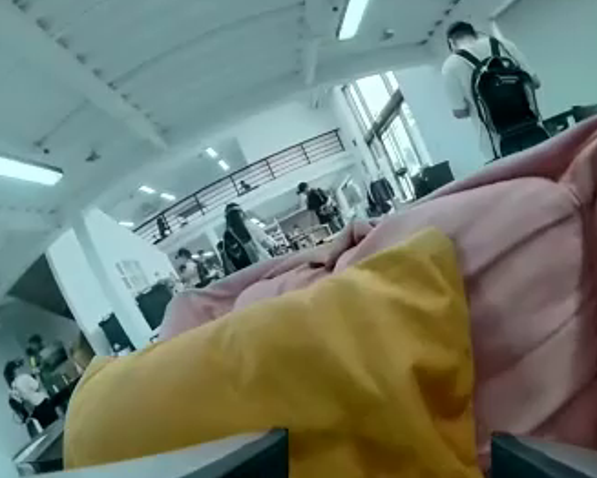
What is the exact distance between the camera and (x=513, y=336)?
0.364 ft

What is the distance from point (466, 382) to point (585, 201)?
127 mm

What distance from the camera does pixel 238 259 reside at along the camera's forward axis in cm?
282.7

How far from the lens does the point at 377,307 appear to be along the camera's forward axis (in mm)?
119

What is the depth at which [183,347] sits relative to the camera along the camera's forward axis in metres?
0.154

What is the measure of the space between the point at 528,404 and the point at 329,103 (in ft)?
24.517

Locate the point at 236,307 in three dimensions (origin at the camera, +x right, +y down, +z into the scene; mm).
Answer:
(-78, 81, 340)

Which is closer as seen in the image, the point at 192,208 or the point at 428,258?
the point at 428,258

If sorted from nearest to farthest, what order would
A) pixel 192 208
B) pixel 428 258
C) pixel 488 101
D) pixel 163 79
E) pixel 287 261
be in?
pixel 428 258
pixel 287 261
pixel 488 101
pixel 163 79
pixel 192 208

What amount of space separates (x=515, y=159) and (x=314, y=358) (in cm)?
18.6

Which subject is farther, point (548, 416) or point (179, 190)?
point (179, 190)

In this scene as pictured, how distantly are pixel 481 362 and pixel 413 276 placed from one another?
0.063 m

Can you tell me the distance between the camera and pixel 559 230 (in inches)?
4.34

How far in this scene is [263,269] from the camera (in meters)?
0.351

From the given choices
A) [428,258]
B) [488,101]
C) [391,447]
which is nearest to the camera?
[391,447]

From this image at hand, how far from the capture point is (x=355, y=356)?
0.355 feet

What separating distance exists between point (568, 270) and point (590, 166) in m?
0.066

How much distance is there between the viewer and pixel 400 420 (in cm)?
8.8

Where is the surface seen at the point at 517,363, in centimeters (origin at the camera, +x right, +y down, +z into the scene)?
(11.6, 6.5, 10.6)

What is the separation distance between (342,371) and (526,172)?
0.571ft

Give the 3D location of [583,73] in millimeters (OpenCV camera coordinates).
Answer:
(2619, -1911, 1719)

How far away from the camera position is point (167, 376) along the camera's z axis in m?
0.140
